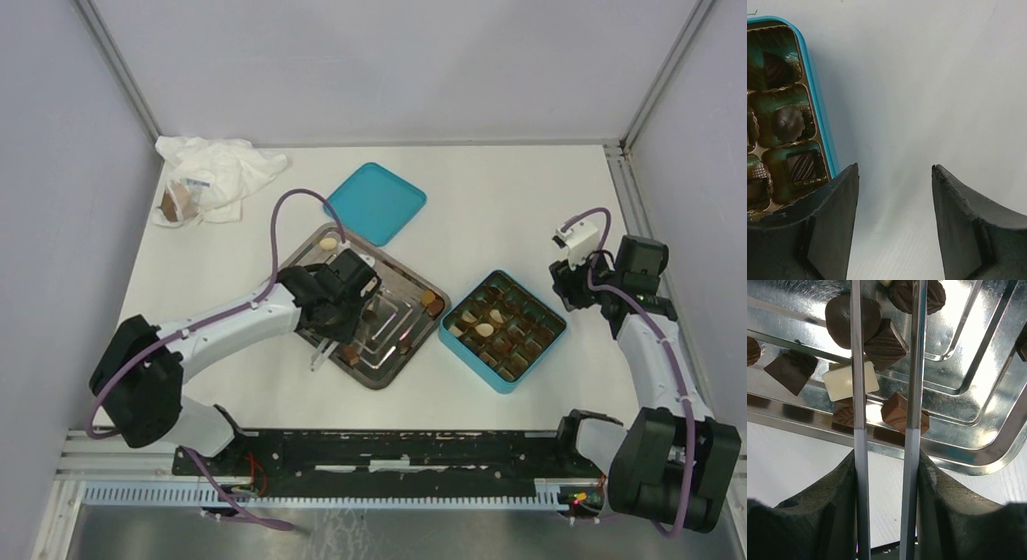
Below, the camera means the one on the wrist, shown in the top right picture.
The teal box located at (825, 133) is positioned to the gripper's left.
